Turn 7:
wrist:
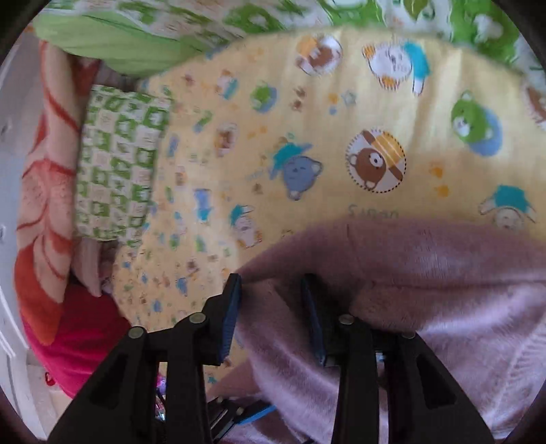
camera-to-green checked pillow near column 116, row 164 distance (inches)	11.5
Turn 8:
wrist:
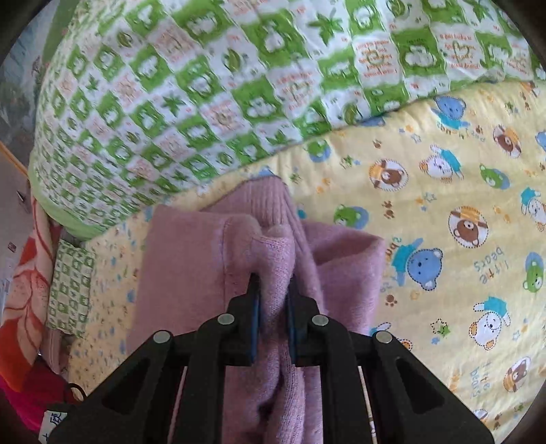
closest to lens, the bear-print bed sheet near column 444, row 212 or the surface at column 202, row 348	surface at column 202, row 348
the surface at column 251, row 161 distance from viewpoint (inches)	9.3
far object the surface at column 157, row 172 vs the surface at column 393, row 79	surface at column 157, row 172
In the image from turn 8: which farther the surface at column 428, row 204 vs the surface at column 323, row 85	surface at column 323, row 85
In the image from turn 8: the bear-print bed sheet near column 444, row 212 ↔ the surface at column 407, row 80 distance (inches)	4.4
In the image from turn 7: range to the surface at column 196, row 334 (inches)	2.5
